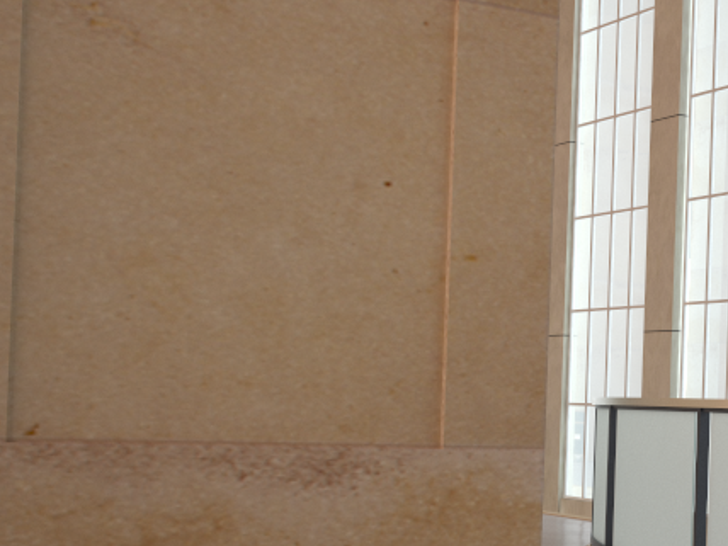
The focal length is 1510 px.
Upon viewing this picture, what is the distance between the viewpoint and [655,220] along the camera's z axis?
2457cm

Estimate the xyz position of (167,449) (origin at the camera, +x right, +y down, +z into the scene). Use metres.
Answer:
(-0.81, 0.74, 6.36)

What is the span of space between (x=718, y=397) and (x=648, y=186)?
395cm

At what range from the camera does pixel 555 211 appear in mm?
27506

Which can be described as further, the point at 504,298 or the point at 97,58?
the point at 504,298

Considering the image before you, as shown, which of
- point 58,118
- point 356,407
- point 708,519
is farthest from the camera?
point 708,519

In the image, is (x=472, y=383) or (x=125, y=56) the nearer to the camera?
(x=125, y=56)

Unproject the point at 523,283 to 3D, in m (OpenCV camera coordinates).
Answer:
(0.75, 0.05, 7.11)

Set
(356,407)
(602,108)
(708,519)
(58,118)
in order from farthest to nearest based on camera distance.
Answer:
(602,108) > (708,519) > (356,407) > (58,118)

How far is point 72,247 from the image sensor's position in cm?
629

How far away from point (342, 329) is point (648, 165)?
62.7 ft

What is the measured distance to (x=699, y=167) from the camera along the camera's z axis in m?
23.8

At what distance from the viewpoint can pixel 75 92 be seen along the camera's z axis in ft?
20.8

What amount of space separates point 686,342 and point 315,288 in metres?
17.9

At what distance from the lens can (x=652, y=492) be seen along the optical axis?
14092 millimetres

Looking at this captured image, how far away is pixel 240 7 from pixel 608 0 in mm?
20934

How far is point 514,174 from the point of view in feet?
23.4

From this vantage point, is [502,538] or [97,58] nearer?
[97,58]

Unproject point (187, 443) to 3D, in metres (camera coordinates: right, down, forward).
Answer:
(-0.73, 0.72, 6.43)

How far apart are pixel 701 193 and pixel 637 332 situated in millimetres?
2758

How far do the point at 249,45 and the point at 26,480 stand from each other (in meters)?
2.06

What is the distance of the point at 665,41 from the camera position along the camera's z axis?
81.1 ft

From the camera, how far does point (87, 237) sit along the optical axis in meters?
6.32
